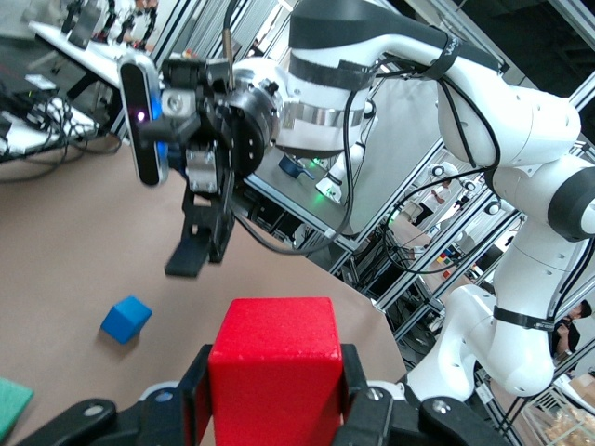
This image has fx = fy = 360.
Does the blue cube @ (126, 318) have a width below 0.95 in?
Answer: no
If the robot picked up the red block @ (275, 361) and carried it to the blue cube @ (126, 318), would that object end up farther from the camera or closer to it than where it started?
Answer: farther
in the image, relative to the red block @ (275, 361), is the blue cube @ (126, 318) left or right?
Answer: left
